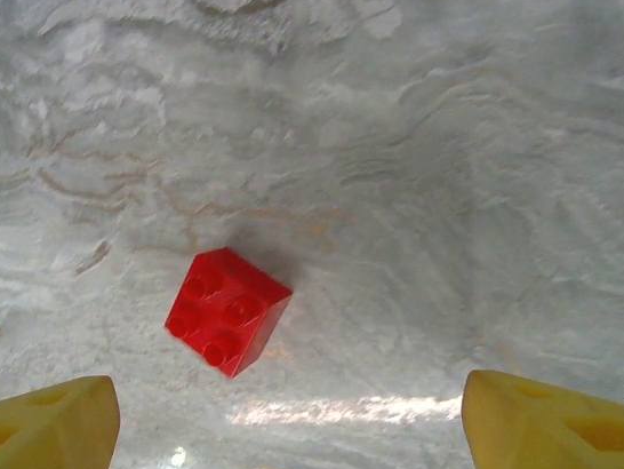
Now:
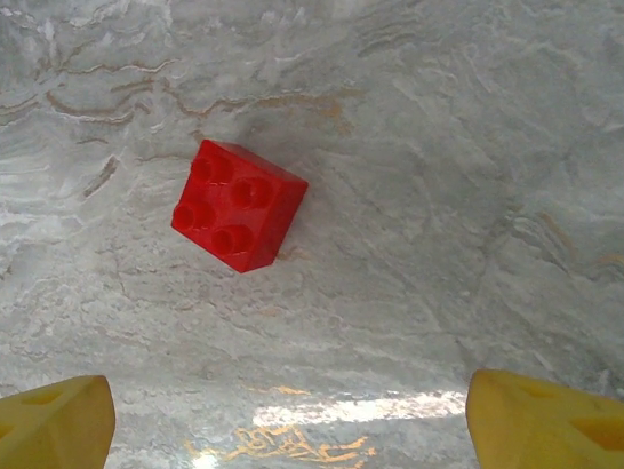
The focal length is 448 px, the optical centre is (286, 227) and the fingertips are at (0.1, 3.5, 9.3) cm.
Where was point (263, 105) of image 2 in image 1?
[252, 215]
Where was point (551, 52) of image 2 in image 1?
[511, 207]
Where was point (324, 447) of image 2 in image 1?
out of view
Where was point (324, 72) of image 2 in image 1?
[309, 193]
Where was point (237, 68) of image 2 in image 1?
[228, 176]
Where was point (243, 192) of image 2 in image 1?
[233, 310]
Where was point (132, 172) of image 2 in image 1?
[124, 257]
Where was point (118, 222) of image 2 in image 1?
[110, 302]
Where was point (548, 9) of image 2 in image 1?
[509, 169]
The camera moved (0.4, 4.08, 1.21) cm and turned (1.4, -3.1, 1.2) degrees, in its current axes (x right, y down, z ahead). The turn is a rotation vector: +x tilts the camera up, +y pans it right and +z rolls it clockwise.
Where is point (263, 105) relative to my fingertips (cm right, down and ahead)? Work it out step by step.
Same point in image 1: (252, 215)
Lens distortion: small
Corrected for the turn = (252, 215) rotated by (-1.4, 3.1, -1.2) degrees = (276, 226)
Disparity in y = 226 - 105 = 121 px
Pixels from centre = 226 - 227 = -1 px
Depth = (focal length × move down - pixels from centre × move ahead) / disparity = (448 × 4.08 - (-1) × 1.21) / 121 = (1827.84 - (-1.21)) / 121 = 1829.05 / 121 = 15.1 cm
Right of the camera = (x - centre x) × depth / focal length = (263 - 286) × 15.1 / 448 = -0.8 cm
Down from the camera = (y - centre y) × depth / focal length = (105 - 227) × 15.1 / 448 = -4.1 cm
From the fingertips = (right, down, depth) - fingertips = (-0.8, -4.1, 15.1) - (0.1, 3.5, 9.3) = (-0.9, -7.6, 5.8) cm
Would the fingertips close on that exact spot? no
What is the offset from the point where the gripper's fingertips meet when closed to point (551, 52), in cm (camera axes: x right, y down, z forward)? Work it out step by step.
Same point in image 1: (511, 207)
Lens distortion: small
Corrected for the turn = (511, 207) rotated by (-1.4, 3.1, -1.2) degrees = (542, 212)
Disparity in y = 212 - 52 = 160 px
Pixels from centre = 212 - 227 = -15 px
Depth = (focal length × move down - pixels from centre × move ahead) / disparity = (448 × 4.08 - (-15) × 1.21) / 160 = (1827.84 - (-18.15)) / 160 = 1845.99 / 160 = 11.5 cm
Right of the camera ≈ 6.9 cm
Down from the camera ≈ -4.6 cm
From the fingertips = (right, down, depth) - fingertips = (6.9, -4.6, 11.5) - (0.1, 3.5, 9.3) = (6.8, -8.1, 2.2) cm
Would the fingertips close on that exact spot? no
